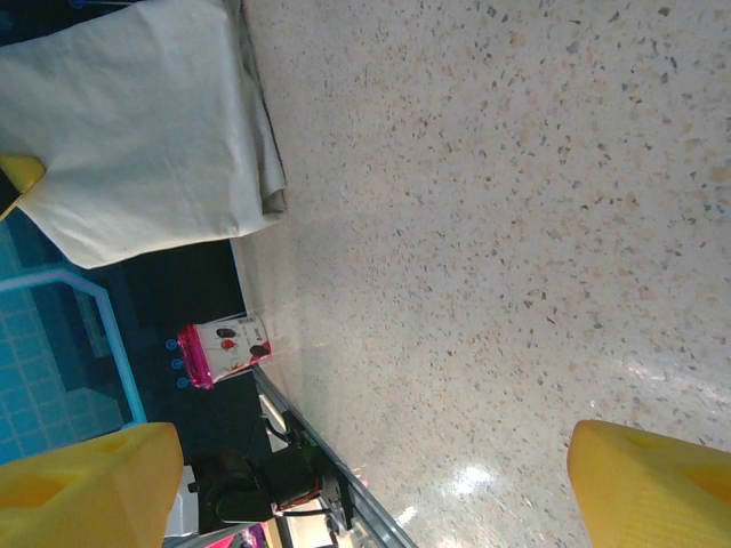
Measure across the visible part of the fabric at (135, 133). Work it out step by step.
True span ≈ 20.8 cm
Edge pixels: (40, 159), (261, 100)
Span in the image = √((261 − 40)² + (159 − 100)²) = 229 px
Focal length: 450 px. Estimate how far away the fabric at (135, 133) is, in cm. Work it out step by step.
Depth = focal length × true span / span in the image = 450 × 20.8 / 229 = 40.9 cm
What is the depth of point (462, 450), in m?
0.258
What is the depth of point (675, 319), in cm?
13.1
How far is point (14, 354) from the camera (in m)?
0.661
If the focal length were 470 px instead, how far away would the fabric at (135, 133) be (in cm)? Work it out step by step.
Depth = focal length × true span / span in the image = 470 × 20.8 / 229 = 42.7 cm
